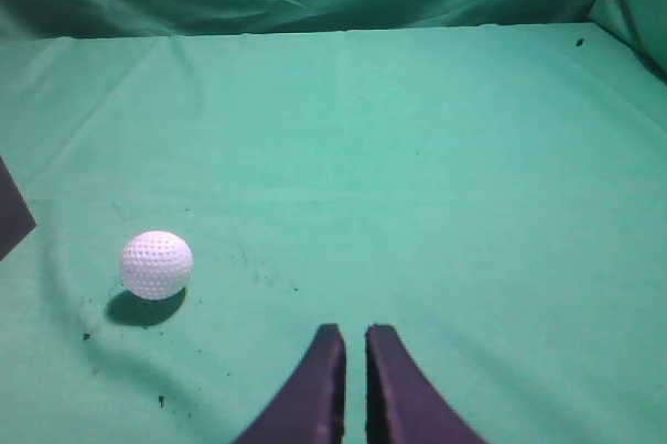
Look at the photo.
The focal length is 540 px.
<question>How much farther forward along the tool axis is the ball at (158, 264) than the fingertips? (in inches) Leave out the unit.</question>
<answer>6.4</answer>
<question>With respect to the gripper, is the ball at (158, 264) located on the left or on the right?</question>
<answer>left</answer>
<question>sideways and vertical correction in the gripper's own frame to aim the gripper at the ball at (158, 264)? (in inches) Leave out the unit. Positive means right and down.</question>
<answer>(-4.0, 3.1)</answer>
